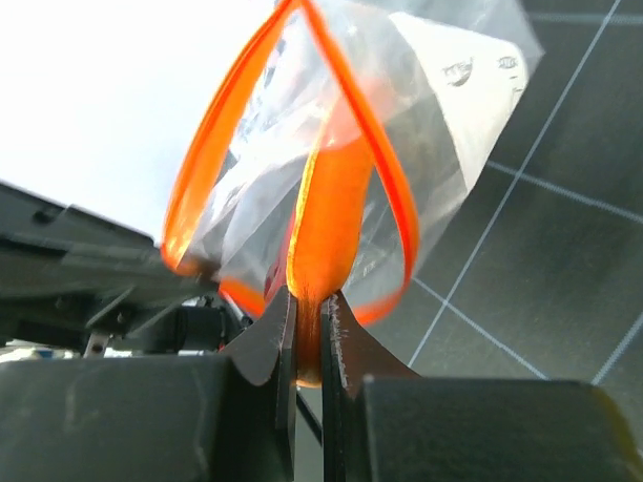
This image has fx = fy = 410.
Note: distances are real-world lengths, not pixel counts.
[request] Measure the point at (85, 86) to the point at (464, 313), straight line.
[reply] 25.4 in or so.
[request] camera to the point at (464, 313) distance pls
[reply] Its depth is about 11.9 in.
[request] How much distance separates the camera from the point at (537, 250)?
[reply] Depth: 10.7 in.
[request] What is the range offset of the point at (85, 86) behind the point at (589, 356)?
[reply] About 15.5 in.
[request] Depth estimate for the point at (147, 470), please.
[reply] Close to 1.1 in.
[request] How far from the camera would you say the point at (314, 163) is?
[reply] 5.4 in, roughly.
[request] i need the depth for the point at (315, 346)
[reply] Looks like 4.8 in.
